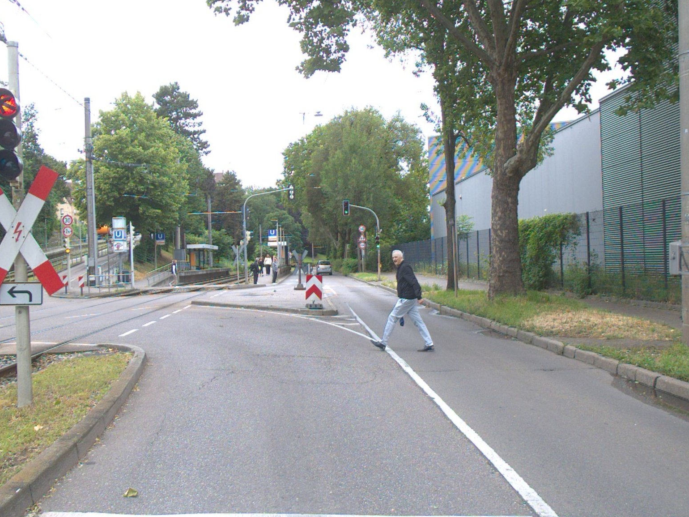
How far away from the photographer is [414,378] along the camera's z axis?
9627mm

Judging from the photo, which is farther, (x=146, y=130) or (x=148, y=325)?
(x=146, y=130)

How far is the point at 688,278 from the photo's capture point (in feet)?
35.8

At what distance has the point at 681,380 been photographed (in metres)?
8.96

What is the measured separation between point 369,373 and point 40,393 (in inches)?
172

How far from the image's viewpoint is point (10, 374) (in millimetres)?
10691

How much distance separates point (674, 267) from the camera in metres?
11.4

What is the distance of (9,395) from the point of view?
319 inches

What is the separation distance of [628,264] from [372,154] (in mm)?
47112

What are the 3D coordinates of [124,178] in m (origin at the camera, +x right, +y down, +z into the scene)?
(-17.61, -6.11, 57.18)

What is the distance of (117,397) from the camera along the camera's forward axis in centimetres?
735

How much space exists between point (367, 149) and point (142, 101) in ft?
68.8

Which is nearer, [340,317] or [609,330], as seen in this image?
[609,330]

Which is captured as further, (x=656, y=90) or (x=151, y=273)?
(x=151, y=273)

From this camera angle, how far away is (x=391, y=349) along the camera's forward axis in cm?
1289

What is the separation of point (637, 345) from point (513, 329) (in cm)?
403

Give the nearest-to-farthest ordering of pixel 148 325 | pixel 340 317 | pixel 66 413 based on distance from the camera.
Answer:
1. pixel 66 413
2. pixel 148 325
3. pixel 340 317

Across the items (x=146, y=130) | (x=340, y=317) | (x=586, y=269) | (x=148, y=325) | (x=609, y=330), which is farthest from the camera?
(x=146, y=130)

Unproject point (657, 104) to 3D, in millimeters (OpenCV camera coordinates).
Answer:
(6582, -3103, 15461)

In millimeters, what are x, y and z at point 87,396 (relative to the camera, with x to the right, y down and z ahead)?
(-2623, 1348, 7310)

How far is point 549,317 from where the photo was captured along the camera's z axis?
51.7 ft

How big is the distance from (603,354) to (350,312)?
1192 cm

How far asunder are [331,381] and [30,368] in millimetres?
5335
